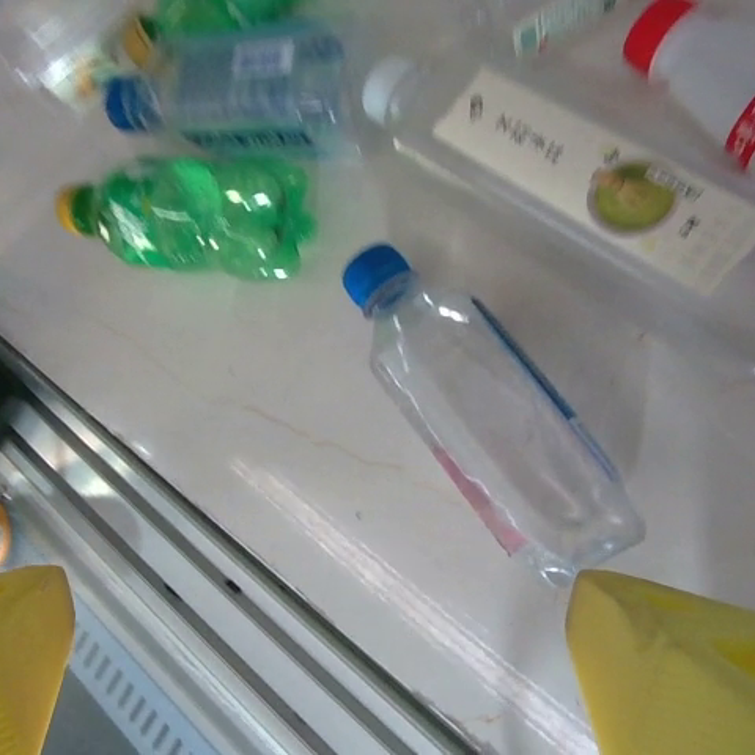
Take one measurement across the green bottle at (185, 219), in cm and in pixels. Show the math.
Actual span ≈ 5.9 cm
Endpoints: (180, 271), (193, 157)
Apparent span = √((193 - 180)² + (271 - 157)²) = 115 px
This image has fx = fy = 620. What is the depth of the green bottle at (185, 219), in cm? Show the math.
Depth = focal length × actual span / apparent span = 620 × 5.9 / 115 = 31.8 cm
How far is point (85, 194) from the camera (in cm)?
36.0
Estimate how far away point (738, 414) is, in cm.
24.5
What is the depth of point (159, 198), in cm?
31.2
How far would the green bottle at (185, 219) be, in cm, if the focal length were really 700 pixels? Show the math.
Depth = focal length × actual span / apparent span = 700 × 5.9 / 115 = 35.9 cm
